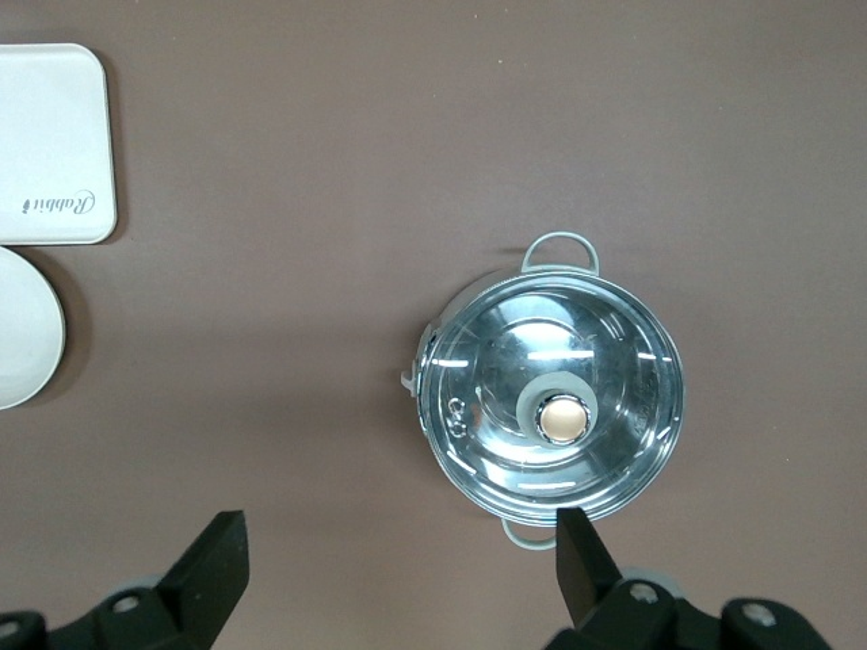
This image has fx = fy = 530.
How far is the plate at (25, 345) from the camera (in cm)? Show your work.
True size ~ 15.2 cm
Opposite edges: (33, 266), (33, 396)
Size in pixels = 396 - 266 = 130 px
Depth = focal length * true size / size in pixels = 530 * 15.2 / 130 = 62.0 cm
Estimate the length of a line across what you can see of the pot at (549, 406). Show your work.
True size ~ 24.3 cm
Opposite edges: (451, 480), (646, 308)
Size in pixels = sqrt((646 - 451)**2 + (480 - 308)**2) = 260 px
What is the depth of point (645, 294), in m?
0.595
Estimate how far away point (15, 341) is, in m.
0.618
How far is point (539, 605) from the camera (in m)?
0.641
